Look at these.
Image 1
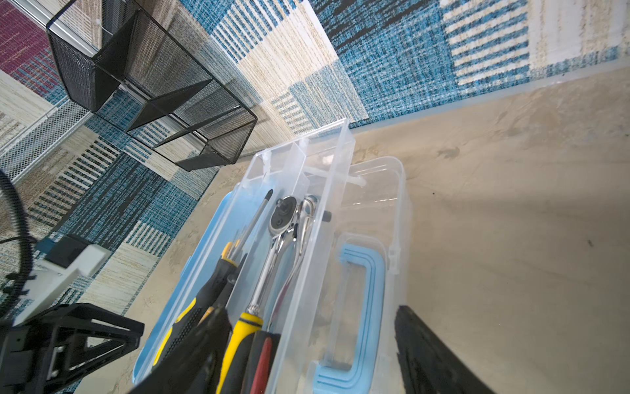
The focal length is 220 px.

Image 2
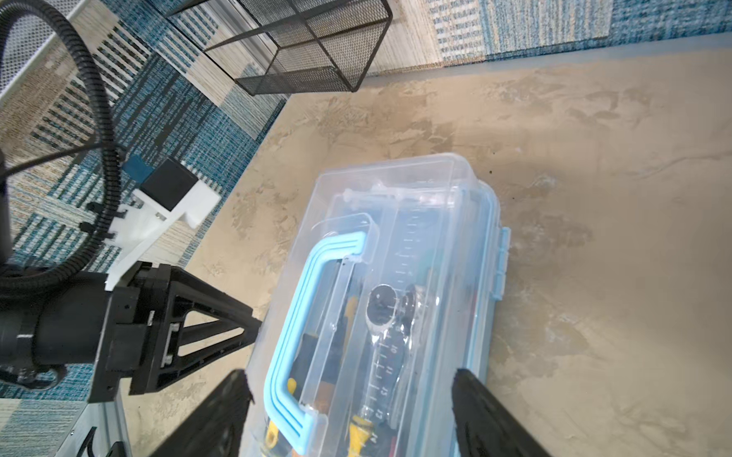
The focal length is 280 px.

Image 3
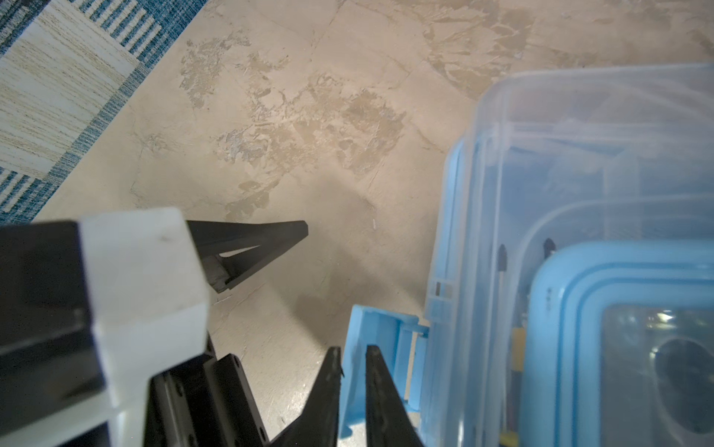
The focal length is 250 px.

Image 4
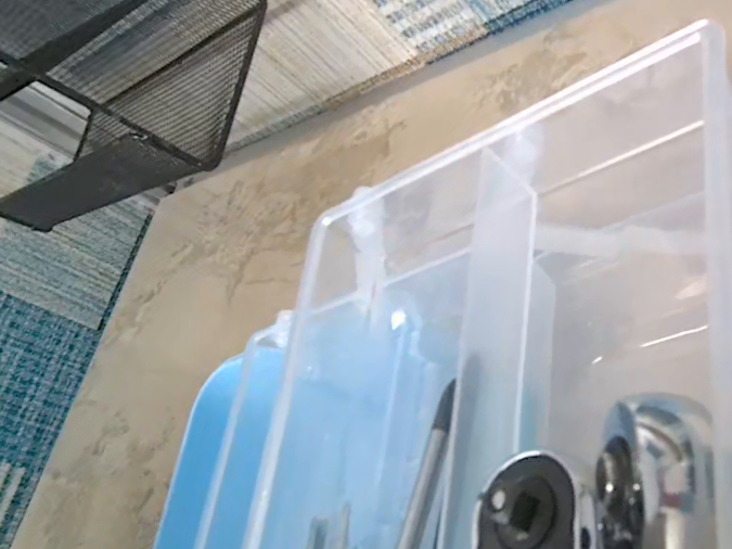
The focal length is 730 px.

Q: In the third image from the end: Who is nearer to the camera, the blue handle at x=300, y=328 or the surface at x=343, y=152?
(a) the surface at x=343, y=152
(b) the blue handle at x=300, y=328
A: b
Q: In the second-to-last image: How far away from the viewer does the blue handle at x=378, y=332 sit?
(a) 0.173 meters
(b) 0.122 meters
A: b
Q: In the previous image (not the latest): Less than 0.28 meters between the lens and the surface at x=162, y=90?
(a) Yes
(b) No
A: b
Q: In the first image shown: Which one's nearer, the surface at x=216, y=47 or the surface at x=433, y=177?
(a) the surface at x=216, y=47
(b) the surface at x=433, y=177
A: b
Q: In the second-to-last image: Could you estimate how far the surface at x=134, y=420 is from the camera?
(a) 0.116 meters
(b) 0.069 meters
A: b
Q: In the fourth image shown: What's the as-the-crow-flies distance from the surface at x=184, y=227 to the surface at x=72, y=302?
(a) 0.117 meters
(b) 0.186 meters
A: b
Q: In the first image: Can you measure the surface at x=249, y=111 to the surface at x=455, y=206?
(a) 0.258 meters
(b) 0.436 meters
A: b
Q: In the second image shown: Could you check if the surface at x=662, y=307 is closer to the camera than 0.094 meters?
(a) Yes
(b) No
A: b
